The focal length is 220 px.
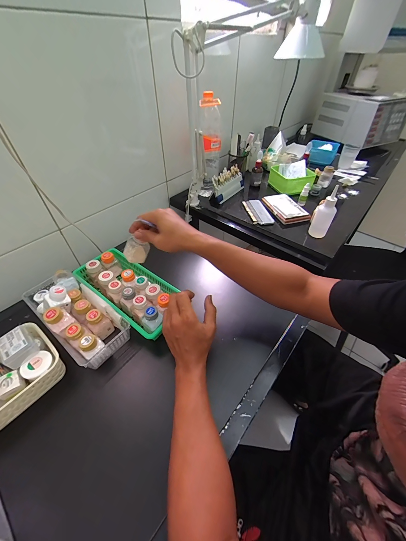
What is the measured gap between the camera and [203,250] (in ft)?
1.408

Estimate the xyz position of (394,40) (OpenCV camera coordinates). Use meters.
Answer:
(0.909, -1.094, 1.033)

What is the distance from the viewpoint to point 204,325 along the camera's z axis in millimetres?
422

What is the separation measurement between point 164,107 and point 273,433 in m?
1.275

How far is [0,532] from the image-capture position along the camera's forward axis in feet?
0.954

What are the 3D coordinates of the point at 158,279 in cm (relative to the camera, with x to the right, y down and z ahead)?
(-11.3, 2.2, 55.3)

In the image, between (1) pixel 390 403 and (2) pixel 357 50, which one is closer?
(1) pixel 390 403

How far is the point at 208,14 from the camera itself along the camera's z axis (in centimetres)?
71.6

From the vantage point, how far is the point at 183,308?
40.0 centimetres

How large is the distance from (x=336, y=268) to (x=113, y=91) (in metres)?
1.202

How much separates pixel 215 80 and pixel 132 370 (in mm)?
1388

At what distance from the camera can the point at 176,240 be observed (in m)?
0.422

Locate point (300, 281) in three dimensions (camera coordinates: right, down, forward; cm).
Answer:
(18.5, 2.1, 41.4)

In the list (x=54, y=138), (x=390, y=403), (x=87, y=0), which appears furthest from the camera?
(x=54, y=138)

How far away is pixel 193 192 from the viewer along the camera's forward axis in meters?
0.796

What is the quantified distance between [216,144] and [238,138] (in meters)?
0.244

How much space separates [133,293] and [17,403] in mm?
275

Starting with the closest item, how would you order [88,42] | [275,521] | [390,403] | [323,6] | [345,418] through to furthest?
[390,403]
[275,521]
[345,418]
[88,42]
[323,6]

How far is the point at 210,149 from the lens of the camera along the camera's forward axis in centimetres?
74.7

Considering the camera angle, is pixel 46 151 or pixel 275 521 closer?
pixel 275 521

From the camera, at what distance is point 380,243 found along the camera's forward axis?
2084mm

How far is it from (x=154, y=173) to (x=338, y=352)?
1.001 metres

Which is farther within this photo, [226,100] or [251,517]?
[226,100]
